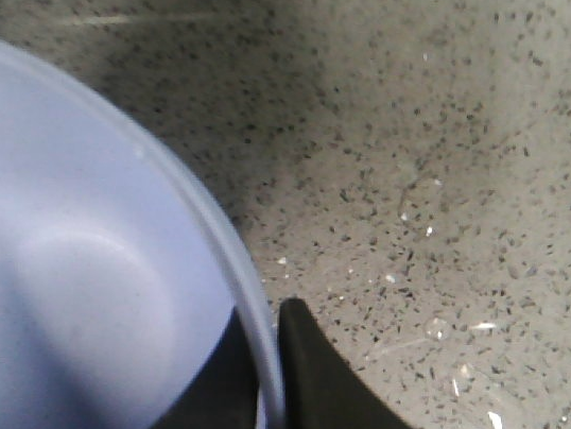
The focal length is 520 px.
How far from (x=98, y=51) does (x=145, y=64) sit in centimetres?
1.8

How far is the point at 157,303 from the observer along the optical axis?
146 millimetres

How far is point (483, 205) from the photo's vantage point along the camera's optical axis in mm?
169

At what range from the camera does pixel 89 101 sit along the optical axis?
0.116 m

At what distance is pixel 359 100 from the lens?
17.3 cm

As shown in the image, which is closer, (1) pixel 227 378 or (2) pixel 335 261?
(1) pixel 227 378

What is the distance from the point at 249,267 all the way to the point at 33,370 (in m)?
0.073

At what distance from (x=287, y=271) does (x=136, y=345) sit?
0.054 m

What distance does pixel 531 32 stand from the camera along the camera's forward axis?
0.166 m

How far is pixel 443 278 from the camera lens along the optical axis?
0.561 feet

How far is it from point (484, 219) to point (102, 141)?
4.67 inches

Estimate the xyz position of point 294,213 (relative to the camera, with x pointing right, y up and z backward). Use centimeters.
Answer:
(0.3, 0.0, -17.5)

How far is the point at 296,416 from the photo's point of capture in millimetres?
76

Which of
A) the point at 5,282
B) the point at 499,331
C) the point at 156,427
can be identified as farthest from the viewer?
the point at 499,331

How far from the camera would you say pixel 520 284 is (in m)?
0.168

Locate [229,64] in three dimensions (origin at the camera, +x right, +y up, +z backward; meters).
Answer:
(-0.019, 0.051, -0.176)

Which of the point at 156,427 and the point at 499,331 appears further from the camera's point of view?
the point at 499,331

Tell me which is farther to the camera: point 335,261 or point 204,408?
point 335,261

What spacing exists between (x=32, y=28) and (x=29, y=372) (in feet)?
0.390

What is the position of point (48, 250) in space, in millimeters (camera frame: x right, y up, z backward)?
(-67, -10, -147)

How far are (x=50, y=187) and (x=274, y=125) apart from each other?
0.074 metres

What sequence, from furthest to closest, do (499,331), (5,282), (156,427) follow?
1. (499,331)
2. (5,282)
3. (156,427)

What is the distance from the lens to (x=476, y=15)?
0.552ft
